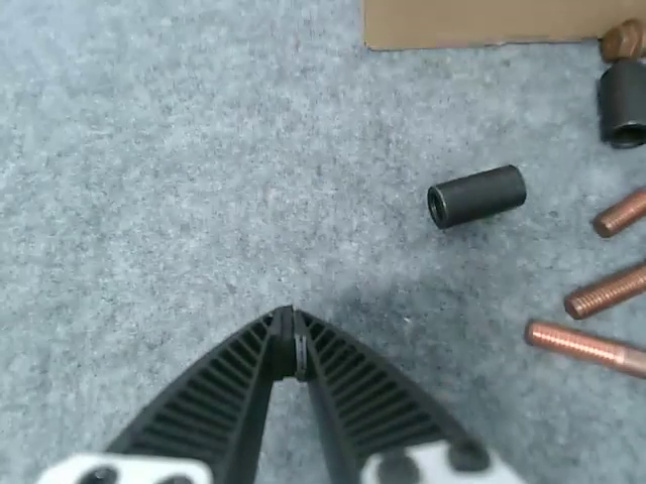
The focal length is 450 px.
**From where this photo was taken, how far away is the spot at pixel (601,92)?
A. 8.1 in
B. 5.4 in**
A.

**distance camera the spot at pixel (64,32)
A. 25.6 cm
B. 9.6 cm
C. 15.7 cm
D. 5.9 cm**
A.

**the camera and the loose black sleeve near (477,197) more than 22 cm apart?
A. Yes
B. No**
B.

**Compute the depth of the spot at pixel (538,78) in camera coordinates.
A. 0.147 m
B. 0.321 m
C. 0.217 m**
C.

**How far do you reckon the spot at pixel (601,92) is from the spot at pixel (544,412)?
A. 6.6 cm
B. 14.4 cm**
B.

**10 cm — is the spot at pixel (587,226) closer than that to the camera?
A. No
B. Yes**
A.

